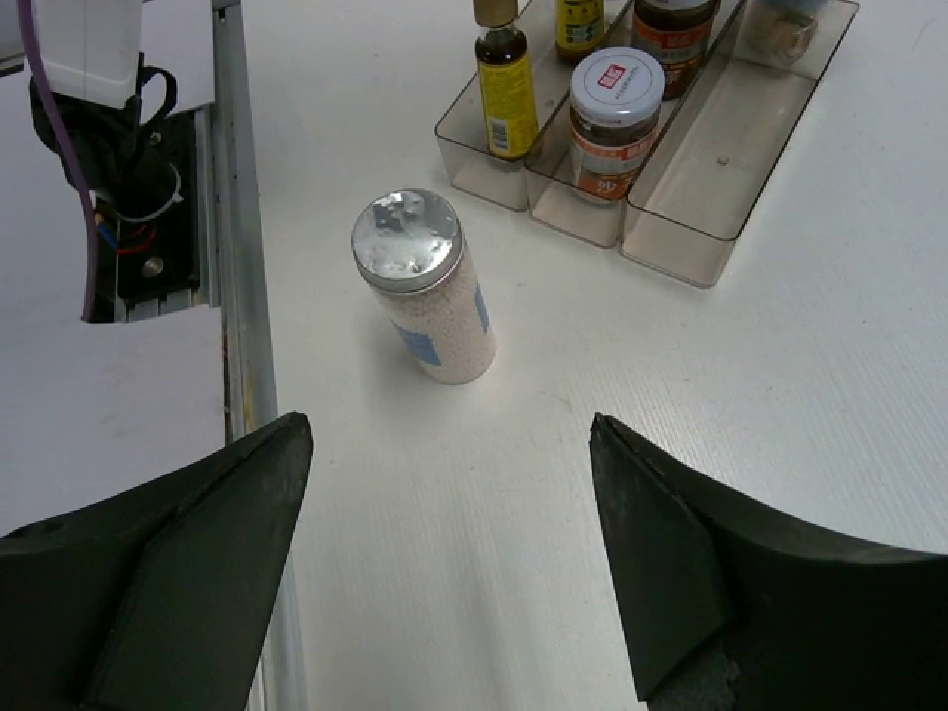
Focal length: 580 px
Query: whats the distance to the squat brownish jar @ (x=670, y=28) from the gripper fingers
No need to be exact.
Result: Estimated at 16 inches.
Query: How far ahead of the fingertips, along the gripper's axis, is the shiny round lid @ (x=406, y=236)? No need to be exact.
Result: 6 inches or so.
Query: Say whether the arm needs to shift left or right to align with the shiny round lid @ (x=406, y=236).
Result: Pretty sure it's left.
